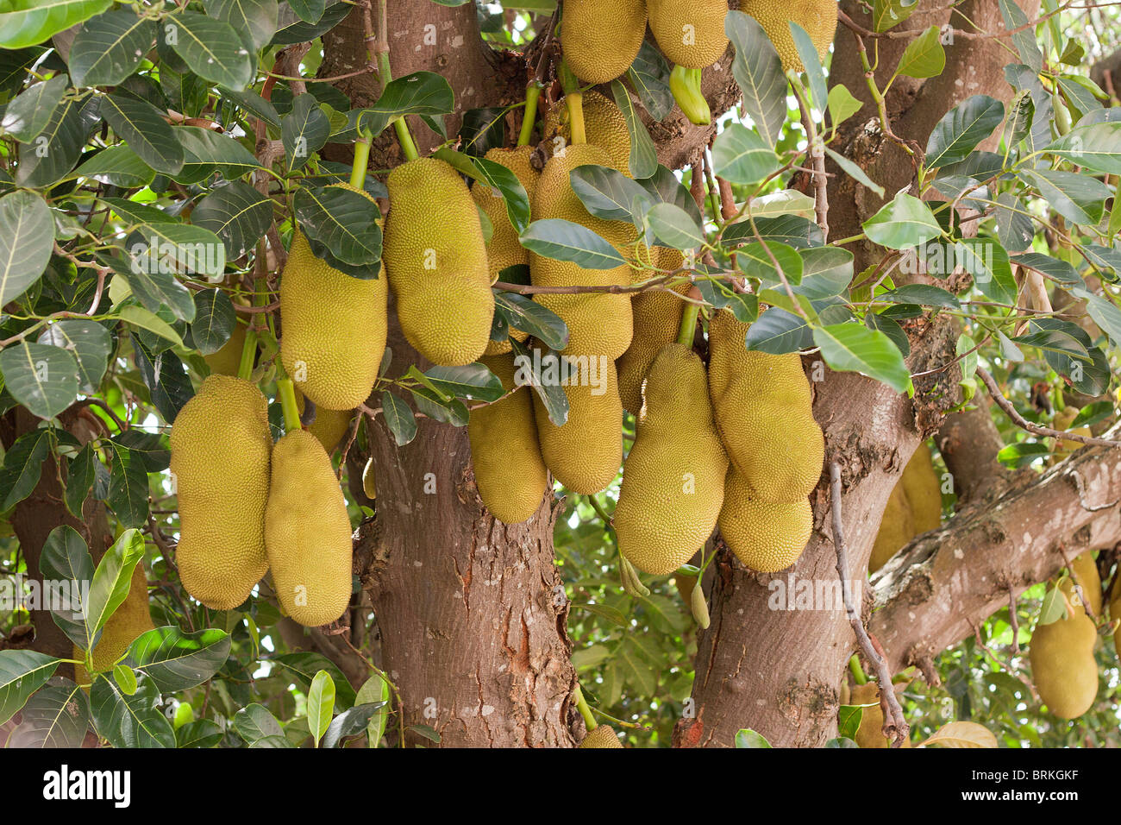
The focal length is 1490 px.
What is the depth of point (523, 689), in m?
2.602
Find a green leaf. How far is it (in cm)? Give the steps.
Location: (571, 243)
Endpoints: (525, 230), (626, 261)
Span in pixels = √((626 − 525)² + (261 − 230)²) = 106 px
Real span ≈ 14.7 cm
Distance = focal length × real span / span in pixels = 1490 × 14.7 / 106 = 206.6 cm
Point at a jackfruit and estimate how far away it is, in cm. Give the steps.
Location: (222, 489)
Endpoints: (220, 608), (224, 375)
Span in pixels = √((224 − 220)² + (608 − 375)²) = 233 px
Real span ≈ 34.8 cm
Distance = focal length × real span / span in pixels = 1490 × 34.8 / 233 = 222.5 cm
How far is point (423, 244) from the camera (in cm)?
212.5
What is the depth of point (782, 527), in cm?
240.7
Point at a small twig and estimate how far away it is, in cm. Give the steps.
Location: (863, 637)
Endpoints: (829, 463), (897, 746)
Span in pixels = √((897 − 829)² + (746 − 463)²) = 291 px
Real span ≈ 45.5 cm
Distance = focal length × real span / span in pixels = 1490 × 45.5 / 291 = 233.0 cm
